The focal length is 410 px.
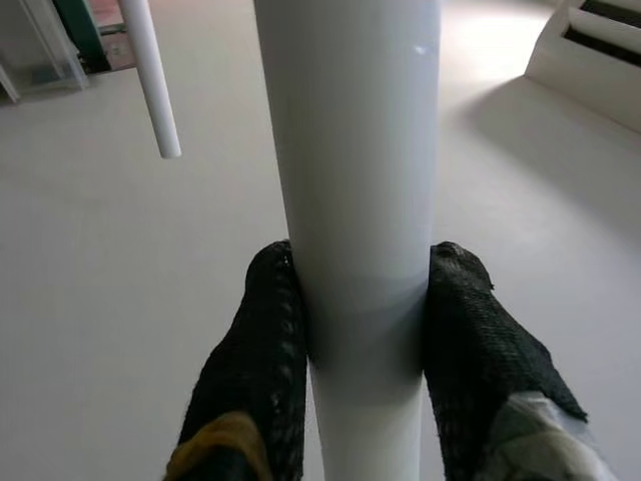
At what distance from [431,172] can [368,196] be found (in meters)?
0.01

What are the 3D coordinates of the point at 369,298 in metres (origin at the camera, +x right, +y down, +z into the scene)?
(0.008, 0.011, 0.071)

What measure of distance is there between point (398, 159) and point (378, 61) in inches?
0.56

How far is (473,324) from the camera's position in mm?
64

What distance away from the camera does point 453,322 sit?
6.8 cm

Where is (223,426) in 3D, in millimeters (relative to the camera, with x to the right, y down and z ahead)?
(-15, 29, 63)

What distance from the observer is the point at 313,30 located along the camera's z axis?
55mm

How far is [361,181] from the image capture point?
0.06m

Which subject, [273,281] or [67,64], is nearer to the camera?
[273,281]

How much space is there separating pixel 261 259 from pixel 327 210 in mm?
24

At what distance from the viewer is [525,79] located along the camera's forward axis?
2.690ft

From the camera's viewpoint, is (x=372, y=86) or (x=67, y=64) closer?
(x=372, y=86)

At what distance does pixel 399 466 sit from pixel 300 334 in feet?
0.17

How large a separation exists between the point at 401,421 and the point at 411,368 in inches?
0.63

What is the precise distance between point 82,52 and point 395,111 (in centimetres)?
105.9

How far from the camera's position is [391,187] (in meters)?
0.06

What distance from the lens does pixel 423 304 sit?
3.03 inches

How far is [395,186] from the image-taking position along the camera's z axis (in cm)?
6.3

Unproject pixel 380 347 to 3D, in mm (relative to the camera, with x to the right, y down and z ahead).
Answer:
(11, 21, 77)

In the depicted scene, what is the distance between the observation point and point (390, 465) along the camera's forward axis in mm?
96
